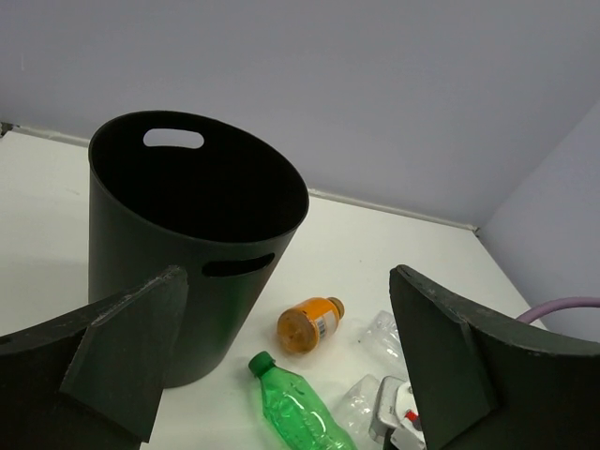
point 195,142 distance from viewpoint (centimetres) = 74.6
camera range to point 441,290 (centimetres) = 11.1
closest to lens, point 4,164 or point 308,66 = point 4,164
